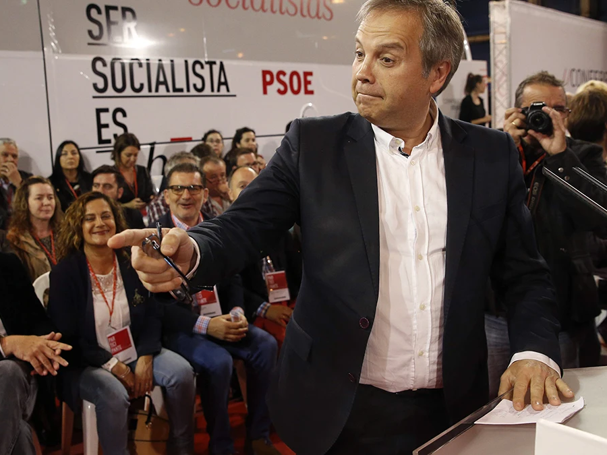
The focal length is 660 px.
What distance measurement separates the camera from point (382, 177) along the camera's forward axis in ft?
4.87

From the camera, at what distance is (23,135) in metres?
4.59

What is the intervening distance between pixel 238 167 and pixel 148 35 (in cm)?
148

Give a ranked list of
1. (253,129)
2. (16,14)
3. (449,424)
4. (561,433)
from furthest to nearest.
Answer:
(253,129)
(16,14)
(449,424)
(561,433)

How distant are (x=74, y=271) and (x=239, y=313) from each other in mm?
925

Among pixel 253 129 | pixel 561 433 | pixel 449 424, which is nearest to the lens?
pixel 561 433

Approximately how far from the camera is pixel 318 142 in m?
1.49

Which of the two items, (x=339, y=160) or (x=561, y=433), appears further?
(x=339, y=160)

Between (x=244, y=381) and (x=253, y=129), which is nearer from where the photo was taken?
(x=244, y=381)

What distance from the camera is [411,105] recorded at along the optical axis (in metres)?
1.43

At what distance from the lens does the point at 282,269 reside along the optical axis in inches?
164

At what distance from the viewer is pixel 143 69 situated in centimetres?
517

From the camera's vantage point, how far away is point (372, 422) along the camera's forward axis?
4.92 feet

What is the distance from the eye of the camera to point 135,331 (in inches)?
131

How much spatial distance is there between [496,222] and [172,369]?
2.14 m

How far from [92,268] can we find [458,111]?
6381mm

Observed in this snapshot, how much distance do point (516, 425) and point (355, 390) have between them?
1.30 feet

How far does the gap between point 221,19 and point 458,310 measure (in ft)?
15.4

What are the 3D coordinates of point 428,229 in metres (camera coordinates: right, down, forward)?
(0.27, 0.00, 1.46)

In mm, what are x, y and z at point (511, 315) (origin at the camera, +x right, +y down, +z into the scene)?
(479, 202, 1539)

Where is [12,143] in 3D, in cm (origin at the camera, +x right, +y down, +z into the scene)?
(-200, -57, 446)

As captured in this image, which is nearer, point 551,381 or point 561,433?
point 561,433

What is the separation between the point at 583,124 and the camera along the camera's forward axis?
325cm
